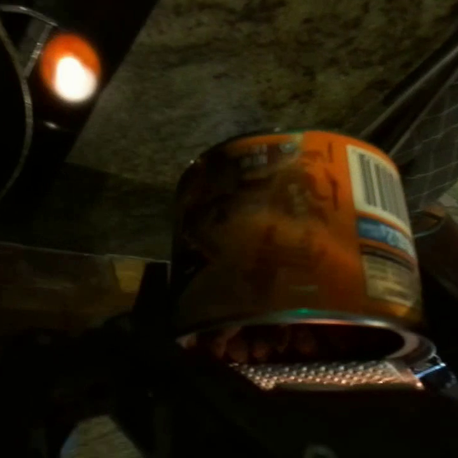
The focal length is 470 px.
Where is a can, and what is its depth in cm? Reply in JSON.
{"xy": [296, 253], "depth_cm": 12.1}
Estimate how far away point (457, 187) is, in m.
0.694
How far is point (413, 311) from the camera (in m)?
0.126
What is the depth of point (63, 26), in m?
0.315
